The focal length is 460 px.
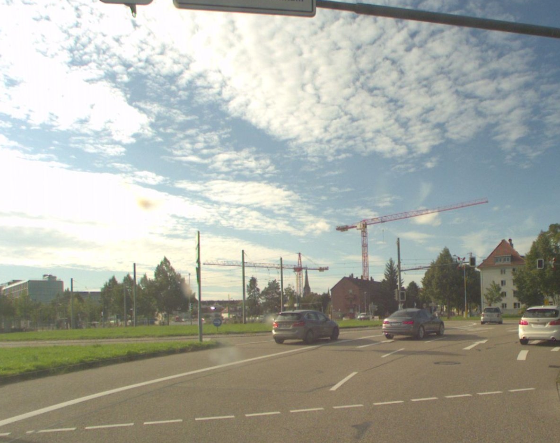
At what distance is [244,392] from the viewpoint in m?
8.45

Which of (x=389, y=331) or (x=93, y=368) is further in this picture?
(x=389, y=331)

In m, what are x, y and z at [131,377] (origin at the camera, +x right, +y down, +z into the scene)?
(-3.42, 3.62, 10.84)

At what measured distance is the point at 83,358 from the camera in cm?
1385

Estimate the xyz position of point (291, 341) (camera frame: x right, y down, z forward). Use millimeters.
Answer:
(588, 5695, 21648)

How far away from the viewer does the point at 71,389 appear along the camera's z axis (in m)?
9.45

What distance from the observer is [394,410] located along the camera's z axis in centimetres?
640

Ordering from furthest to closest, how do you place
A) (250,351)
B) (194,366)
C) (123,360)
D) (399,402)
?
(250,351) → (123,360) → (194,366) → (399,402)

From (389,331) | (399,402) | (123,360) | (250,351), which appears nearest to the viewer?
(399,402)

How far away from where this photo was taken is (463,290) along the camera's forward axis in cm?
7104

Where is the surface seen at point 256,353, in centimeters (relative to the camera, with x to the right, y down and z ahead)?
(-80, 470, 1632)

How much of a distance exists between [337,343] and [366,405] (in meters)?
13.3

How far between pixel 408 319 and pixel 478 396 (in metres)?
13.7

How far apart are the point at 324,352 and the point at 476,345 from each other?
602 centimetres

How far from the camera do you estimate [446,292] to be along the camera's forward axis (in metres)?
73.8

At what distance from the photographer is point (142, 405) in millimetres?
7581

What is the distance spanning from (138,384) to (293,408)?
176 inches

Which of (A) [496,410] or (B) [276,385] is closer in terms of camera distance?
(A) [496,410]

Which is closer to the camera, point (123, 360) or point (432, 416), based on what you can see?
point (432, 416)

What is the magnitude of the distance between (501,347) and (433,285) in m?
60.1

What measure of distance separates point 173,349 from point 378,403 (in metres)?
12.0

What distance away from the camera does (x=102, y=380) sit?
10468 mm

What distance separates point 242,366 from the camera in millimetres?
12807
